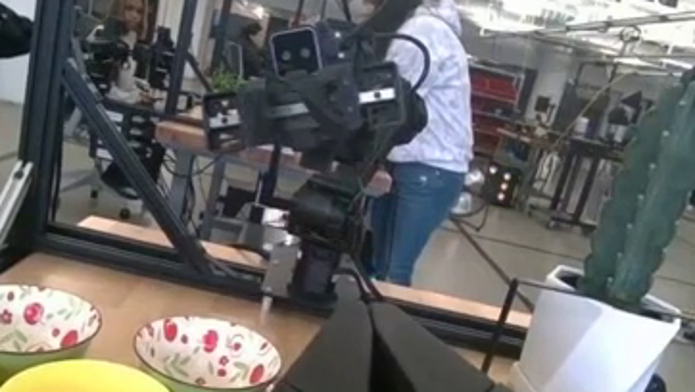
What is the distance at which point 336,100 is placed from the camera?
1.800ft

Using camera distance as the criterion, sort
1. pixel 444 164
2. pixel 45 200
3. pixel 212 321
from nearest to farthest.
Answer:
1. pixel 212 321
2. pixel 45 200
3. pixel 444 164

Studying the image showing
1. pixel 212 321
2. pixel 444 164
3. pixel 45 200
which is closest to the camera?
pixel 212 321

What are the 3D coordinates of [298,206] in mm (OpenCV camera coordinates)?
(-60, 13, 738)

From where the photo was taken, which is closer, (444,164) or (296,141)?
(296,141)

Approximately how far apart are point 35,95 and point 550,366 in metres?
0.643

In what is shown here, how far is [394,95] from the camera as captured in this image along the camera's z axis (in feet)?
1.857

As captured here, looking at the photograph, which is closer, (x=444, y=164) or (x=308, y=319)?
(x=308, y=319)

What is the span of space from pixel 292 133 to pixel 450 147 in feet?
4.728

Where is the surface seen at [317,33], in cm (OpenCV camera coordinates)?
(-2.9, -15.0, 58.3)

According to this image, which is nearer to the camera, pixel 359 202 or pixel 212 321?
pixel 212 321

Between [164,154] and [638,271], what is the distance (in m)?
1.574

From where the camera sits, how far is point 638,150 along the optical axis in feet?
1.991

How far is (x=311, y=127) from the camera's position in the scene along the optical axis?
0.556 meters

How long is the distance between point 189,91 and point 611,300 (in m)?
1.659

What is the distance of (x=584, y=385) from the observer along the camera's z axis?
24.48 inches

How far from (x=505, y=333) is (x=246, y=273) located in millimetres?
348

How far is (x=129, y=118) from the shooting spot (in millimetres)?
1905

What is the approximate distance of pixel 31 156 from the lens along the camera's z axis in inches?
28.17

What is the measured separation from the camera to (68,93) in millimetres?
707

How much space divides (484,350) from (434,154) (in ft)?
3.929

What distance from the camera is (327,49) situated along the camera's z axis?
60.6cm

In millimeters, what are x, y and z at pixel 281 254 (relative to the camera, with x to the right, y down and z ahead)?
(-83, 73, 762)
